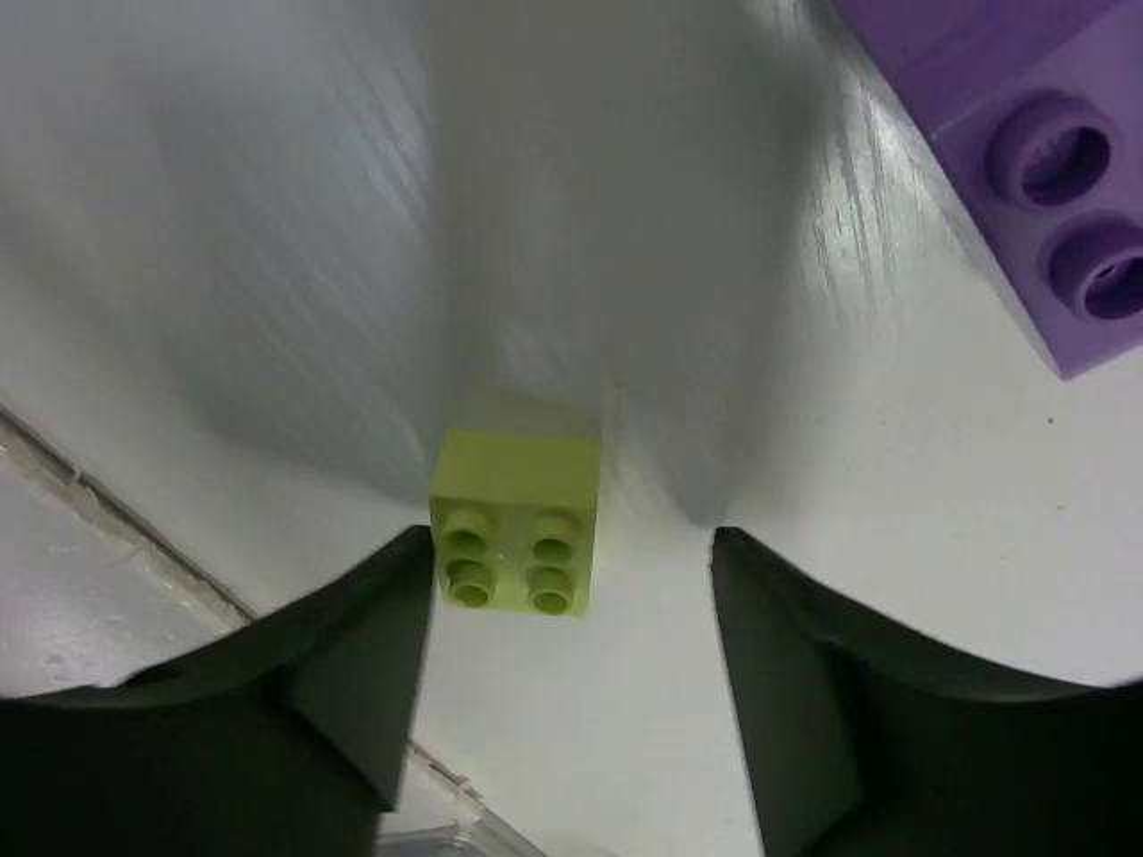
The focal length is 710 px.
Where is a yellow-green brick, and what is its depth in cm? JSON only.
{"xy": [513, 499], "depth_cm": 12.5}
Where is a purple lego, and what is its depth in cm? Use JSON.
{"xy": [1022, 97], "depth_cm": 6.2}
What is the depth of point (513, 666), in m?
0.199
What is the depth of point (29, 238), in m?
0.119
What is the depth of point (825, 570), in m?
0.163
